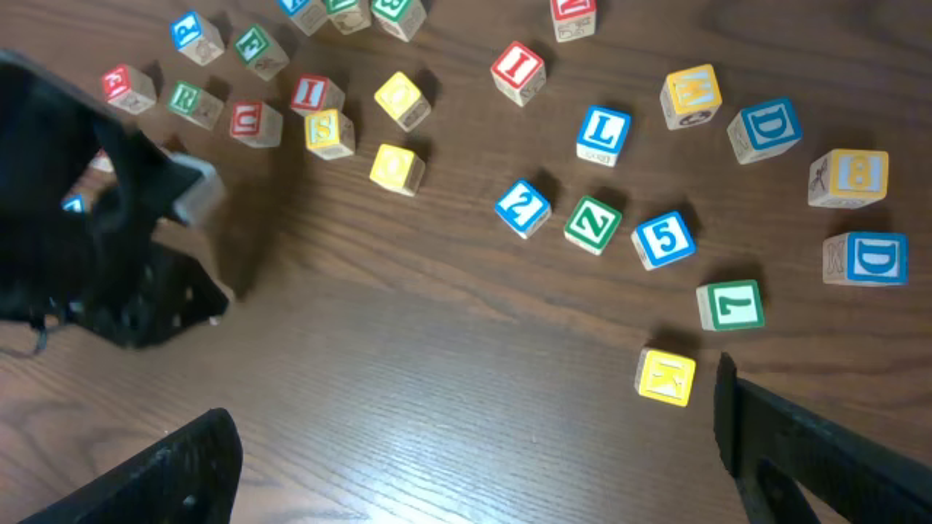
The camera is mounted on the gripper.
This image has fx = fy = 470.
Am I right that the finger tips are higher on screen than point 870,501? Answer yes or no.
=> yes
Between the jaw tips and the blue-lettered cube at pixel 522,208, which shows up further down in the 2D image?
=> the jaw tips
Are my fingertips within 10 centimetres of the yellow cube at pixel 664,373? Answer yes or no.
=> no
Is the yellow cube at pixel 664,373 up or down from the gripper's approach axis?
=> down
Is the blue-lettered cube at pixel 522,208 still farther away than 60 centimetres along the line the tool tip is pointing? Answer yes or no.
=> no
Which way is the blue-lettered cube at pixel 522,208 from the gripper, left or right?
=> right
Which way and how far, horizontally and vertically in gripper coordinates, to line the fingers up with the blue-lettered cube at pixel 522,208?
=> 4.2 centimetres to the right / 3.6 centimetres down
